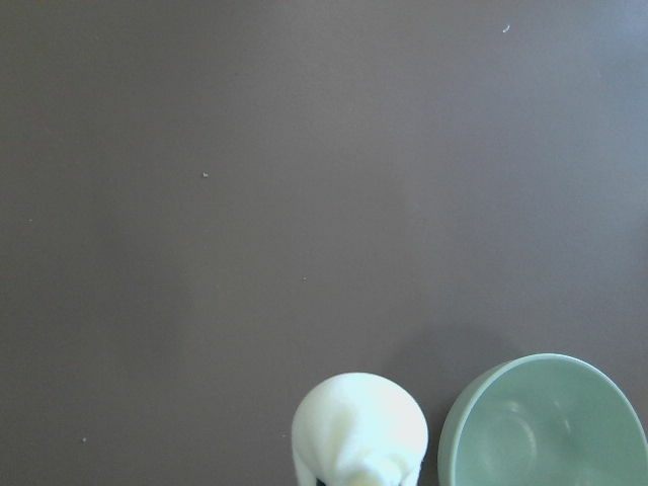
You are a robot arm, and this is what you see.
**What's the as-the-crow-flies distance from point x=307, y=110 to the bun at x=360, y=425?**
10.3 inches

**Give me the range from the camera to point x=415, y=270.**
13.1 inches

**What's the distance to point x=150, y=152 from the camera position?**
12.1 inches

